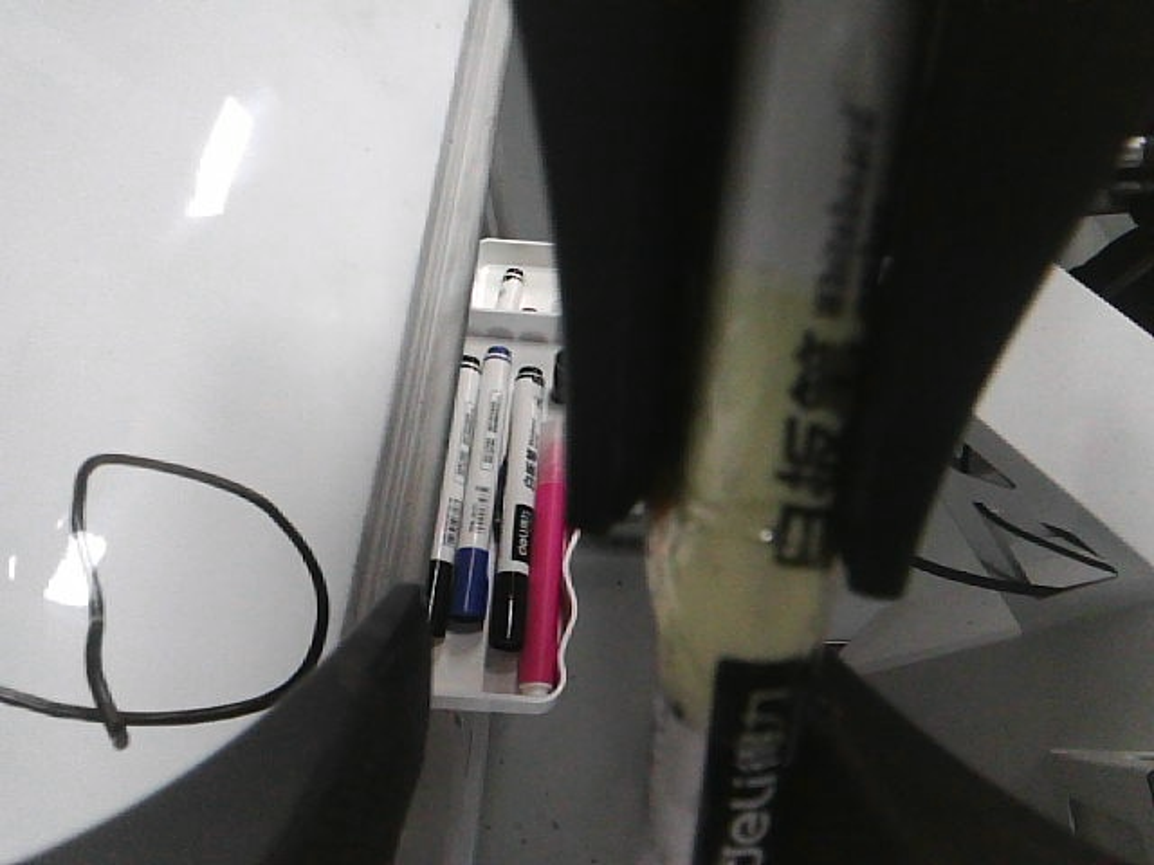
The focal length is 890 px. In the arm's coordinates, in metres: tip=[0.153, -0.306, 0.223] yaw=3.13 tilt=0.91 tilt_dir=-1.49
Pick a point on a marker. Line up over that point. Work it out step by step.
Marker: pixel (792, 361)
Spot straight below the gripper: (575, 649)
Gap right in the picture: about 0.022 m
Gap up in the picture: about 0.009 m
Picture right, in the arm's axes = (cos(yaw), sin(yaw)) = (cos(3.13), sin(3.13)) = (-1.000, 0.012)
Picture up, in the arm's axes = (-sin(yaw), cos(yaw)) = (-0.012, -1.000)
Move = gap right * picture right + gap up * picture up = 0.022 * (-1.000, 0.012) + 0.009 * (-0.012, -1.000) = (-0.022, -0.009) m
New position = tip + move = (0.153, -0.306) + (-0.022, -0.009) = (0.131, -0.315) m
Distance to move = sqrt((-0.022)^2 + (-0.009)^2) = 0.024 m
Lined up already (within 0.02 m)? 0.024 >= 0.02, so no
